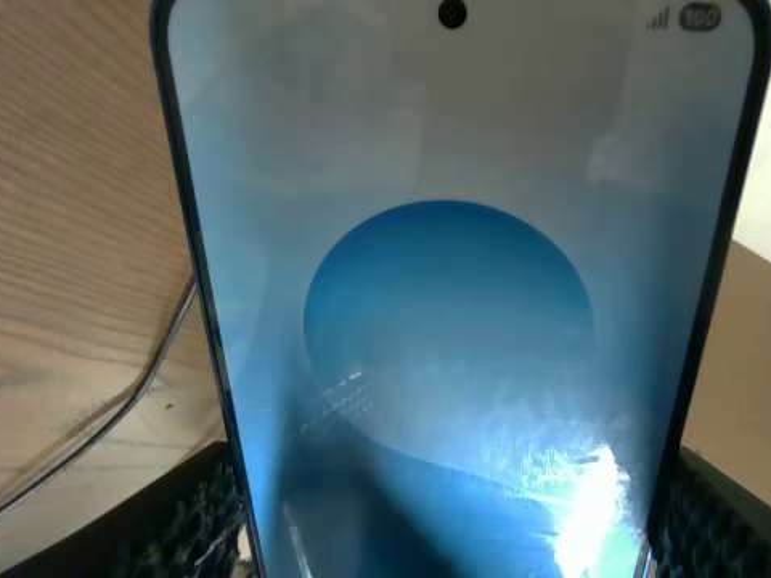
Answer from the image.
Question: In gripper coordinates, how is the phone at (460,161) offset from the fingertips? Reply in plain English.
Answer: The fingertips need to go 2 millimeters to the right, 56 millimeters up and 2 millimeters forward.

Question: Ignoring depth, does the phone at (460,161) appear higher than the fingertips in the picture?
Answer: Yes.

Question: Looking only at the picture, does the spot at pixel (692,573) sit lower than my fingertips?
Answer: Yes.

